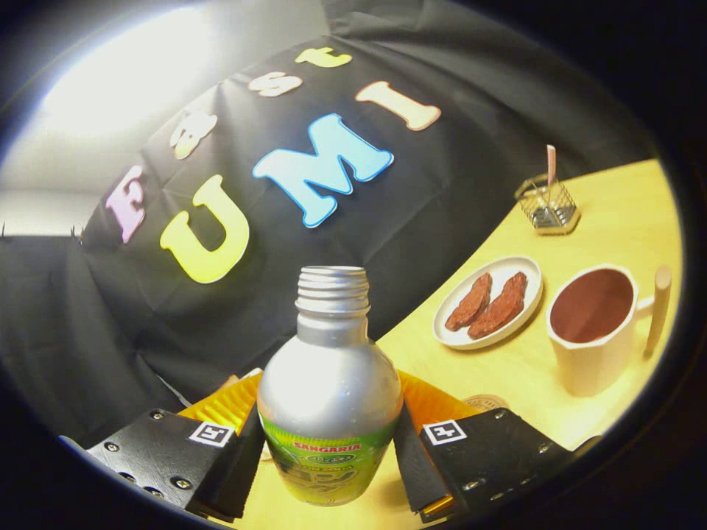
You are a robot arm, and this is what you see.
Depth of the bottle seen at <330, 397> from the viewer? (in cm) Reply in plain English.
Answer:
Approximately 7.5cm.
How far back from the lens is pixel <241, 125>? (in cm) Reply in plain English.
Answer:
62.9cm from the camera.
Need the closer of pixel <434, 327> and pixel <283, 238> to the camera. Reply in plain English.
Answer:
Should be pixel <434, 327>.
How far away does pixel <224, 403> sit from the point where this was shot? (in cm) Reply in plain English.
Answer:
About 8.2cm from the camera.
